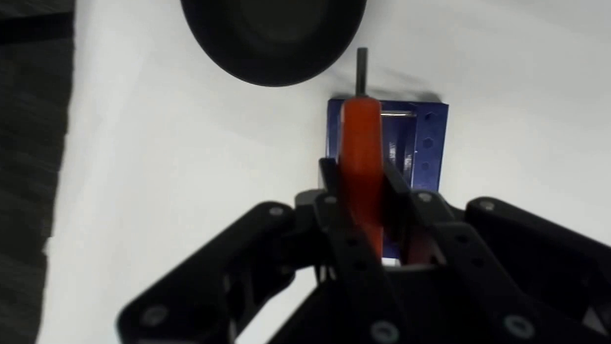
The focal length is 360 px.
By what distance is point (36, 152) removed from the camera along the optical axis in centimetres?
147.0

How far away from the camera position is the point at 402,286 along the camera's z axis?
91 mm

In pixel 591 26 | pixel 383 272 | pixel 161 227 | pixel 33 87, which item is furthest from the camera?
pixel 33 87

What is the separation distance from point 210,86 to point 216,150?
81mm

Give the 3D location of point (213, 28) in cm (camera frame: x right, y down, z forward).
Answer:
(-10.3, -16.1, 40.7)

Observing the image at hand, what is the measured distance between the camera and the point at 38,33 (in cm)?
125.8

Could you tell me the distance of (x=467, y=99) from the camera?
40.5 centimetres

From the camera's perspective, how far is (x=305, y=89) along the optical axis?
17.24 inches

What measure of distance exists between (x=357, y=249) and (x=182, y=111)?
1.407 ft

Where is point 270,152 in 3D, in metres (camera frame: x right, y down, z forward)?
(-0.044, -0.025, 0.460)

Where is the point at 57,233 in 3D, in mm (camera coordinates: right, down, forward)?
(-368, 91, 539)

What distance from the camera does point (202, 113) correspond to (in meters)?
0.47

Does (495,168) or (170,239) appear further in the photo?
(170,239)

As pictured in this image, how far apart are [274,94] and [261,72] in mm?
39

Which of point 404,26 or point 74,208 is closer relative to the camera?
point 404,26

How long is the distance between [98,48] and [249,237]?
0.49 meters

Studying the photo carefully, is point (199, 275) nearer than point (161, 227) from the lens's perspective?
Yes

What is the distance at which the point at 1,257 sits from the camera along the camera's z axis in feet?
5.24

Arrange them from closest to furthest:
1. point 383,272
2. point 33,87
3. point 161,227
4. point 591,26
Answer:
1. point 383,272
2. point 591,26
3. point 161,227
4. point 33,87

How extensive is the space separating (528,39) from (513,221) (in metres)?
0.35

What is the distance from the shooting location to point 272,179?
0.47 m

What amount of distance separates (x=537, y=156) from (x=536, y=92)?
70 millimetres

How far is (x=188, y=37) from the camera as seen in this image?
0.45 meters
